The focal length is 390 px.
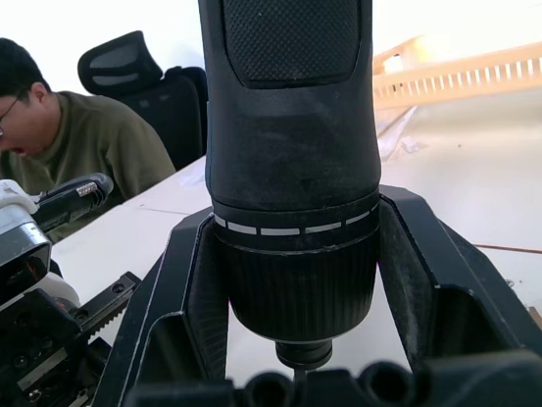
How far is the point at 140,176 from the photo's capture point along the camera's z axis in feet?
2.981

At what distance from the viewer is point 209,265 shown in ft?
0.248

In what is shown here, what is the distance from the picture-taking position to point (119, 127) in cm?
88.8

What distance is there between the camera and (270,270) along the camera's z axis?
7.8 cm

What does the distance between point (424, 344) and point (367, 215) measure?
0.086ft

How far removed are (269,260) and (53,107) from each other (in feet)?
3.083

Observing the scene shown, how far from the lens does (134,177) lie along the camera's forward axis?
0.904m

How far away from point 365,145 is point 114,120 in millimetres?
917

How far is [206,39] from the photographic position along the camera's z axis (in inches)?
2.67

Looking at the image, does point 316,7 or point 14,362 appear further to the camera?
point 14,362

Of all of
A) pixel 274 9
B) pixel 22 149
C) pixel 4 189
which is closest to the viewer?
pixel 274 9

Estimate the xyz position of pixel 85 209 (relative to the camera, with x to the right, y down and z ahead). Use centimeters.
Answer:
(-7.3, 0.2, 14.9)

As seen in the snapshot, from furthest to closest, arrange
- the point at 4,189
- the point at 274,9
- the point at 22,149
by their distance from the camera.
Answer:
the point at 22,149, the point at 4,189, the point at 274,9

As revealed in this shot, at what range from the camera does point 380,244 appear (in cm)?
8.8

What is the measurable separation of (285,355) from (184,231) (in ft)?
0.132

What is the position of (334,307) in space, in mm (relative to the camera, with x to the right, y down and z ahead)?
(13, 22, 83)

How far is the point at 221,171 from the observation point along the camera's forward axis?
7.5 cm

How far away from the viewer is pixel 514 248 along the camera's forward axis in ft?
0.757

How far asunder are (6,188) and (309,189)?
3.98 inches

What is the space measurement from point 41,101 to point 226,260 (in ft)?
3.068

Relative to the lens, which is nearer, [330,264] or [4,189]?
[330,264]

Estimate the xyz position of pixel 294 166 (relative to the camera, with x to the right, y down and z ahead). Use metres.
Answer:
(0.004, -0.007, 0.071)

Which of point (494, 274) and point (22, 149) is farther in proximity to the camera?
point (22, 149)
